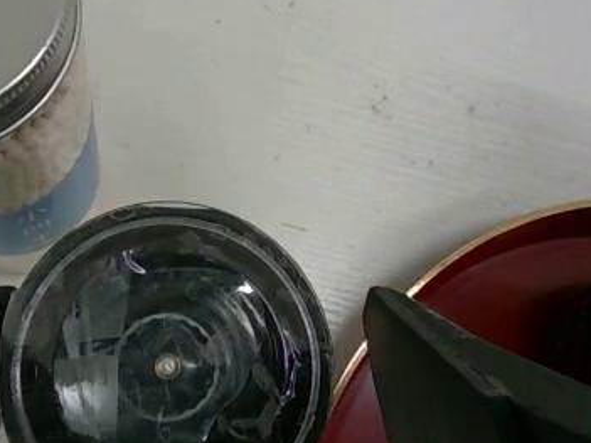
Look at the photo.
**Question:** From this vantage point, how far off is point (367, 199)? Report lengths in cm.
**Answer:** 27.9

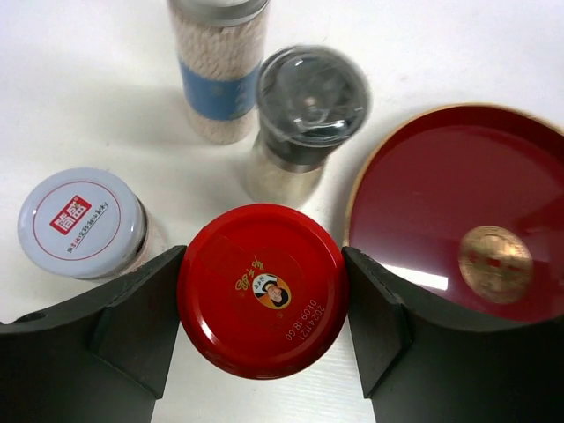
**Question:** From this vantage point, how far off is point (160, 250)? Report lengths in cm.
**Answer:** 24.6

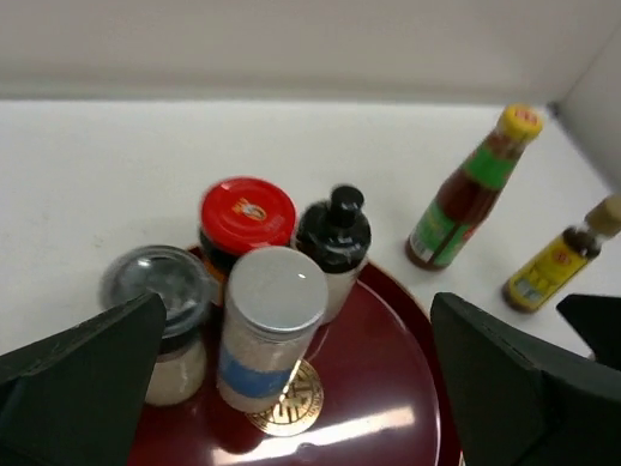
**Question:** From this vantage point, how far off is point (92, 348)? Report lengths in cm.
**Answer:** 10.4

